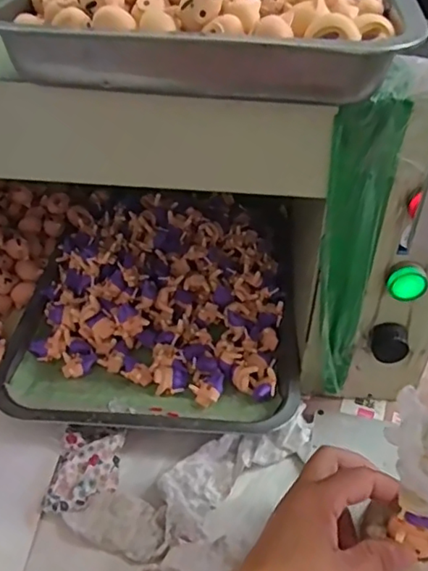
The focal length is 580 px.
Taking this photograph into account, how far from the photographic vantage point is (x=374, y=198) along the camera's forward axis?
393 mm

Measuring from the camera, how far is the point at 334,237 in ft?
1.349

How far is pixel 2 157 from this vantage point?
404 millimetres

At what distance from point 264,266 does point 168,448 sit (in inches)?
8.73

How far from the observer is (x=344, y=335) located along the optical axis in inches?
18.89

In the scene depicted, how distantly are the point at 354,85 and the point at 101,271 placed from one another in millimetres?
325

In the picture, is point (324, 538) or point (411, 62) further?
point (411, 62)

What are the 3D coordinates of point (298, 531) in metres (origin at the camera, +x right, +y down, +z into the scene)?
(0.050, 0.145, 0.344)

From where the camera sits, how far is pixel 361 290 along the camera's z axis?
0.444 meters

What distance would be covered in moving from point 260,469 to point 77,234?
33.0 centimetres

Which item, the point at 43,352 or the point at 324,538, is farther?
the point at 43,352

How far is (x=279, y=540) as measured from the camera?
34.7cm

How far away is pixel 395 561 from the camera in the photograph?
36.0 cm

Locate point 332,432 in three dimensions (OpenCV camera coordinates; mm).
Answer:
(99, 124, 492)

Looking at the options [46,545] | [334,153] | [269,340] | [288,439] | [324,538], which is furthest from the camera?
[269,340]

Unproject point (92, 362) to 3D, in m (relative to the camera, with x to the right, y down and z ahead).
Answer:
(-0.112, 0.071, 0.528)

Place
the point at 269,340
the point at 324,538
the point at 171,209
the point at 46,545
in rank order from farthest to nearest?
the point at 171,209, the point at 269,340, the point at 46,545, the point at 324,538

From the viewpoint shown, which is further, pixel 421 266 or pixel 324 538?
pixel 421 266

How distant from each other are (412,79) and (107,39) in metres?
0.196

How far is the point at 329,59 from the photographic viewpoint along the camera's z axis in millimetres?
307

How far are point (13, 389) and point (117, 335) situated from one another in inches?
4.03

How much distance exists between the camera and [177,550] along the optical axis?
0.404 meters

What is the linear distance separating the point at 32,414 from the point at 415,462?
30.6 centimetres
